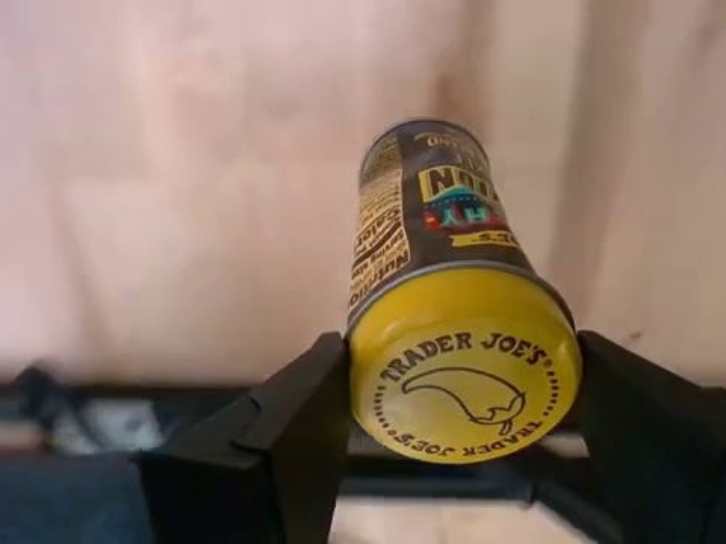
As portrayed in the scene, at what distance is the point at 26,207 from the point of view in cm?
24.8

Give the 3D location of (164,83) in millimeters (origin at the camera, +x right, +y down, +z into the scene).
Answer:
(-83, -79, 216)

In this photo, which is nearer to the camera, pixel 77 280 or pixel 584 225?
pixel 584 225

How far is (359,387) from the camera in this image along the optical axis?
91 millimetres

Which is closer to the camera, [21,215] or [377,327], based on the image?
[377,327]

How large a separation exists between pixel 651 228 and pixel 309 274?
0.167m

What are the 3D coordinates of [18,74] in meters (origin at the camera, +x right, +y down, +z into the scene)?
(-0.144, -0.083, 0.221)

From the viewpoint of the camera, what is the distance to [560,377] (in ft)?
0.280

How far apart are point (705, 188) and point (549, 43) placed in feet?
0.324

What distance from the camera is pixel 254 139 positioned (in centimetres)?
22.2

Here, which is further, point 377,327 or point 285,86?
point 285,86

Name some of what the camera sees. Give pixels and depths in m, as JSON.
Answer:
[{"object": "yellow-lidded jar", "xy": [445, 259], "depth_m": 0.090}]

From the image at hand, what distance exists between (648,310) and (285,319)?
18.8cm

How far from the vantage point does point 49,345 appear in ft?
0.933

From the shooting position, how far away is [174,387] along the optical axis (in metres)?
0.288

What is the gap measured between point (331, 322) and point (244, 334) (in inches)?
1.90

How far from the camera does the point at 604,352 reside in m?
0.087

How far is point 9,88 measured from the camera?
224mm
